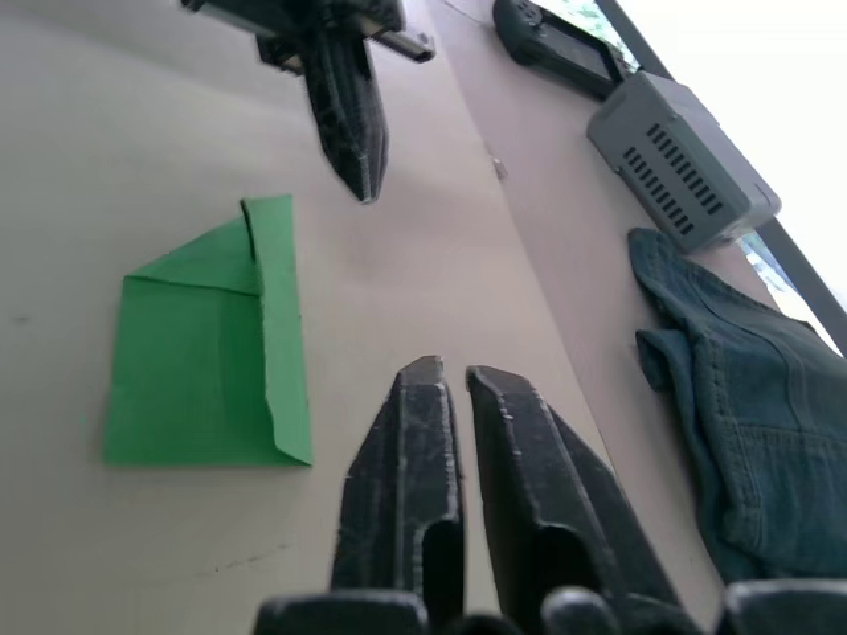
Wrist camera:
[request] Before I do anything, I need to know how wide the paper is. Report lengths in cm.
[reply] Close to 7.0 cm.
